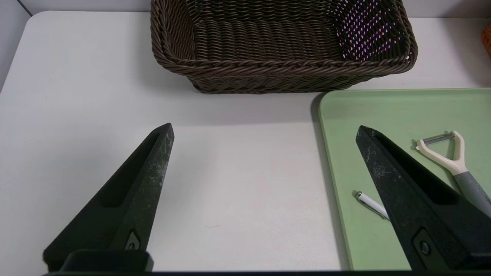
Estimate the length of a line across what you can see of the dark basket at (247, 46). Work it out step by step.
Real size ≈ 29.2 cm
Opposite edges: (152, 46), (417, 46)
Apparent size = 417 - 152 = 265 px
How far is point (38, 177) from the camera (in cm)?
28.7
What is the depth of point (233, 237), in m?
0.279
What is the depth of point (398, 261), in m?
0.279
